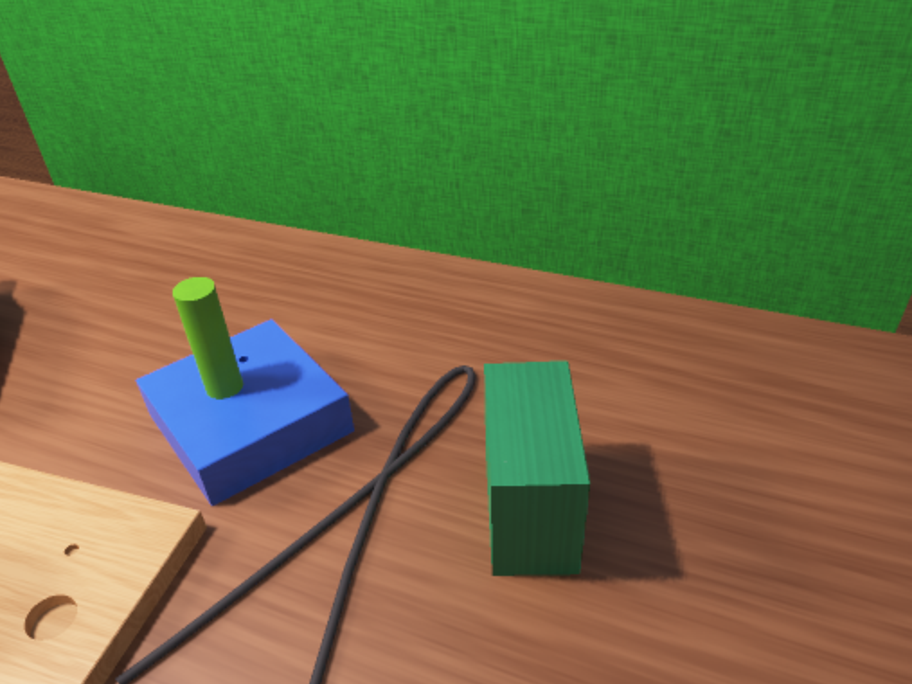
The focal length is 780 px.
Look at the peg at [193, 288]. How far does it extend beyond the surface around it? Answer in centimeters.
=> Roughly 5.4 cm.
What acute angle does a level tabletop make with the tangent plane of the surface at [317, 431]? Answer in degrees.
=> Roughly 90 deg.
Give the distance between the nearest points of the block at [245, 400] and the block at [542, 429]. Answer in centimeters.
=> Roughly 6.2 cm.
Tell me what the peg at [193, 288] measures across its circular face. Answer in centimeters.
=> Roughly 1.7 cm.
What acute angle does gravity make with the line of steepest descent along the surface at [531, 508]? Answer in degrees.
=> Roughly 0 deg.
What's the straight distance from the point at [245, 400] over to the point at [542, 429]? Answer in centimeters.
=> Roughly 13.9 cm.
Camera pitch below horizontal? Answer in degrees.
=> Roughly 38 deg.
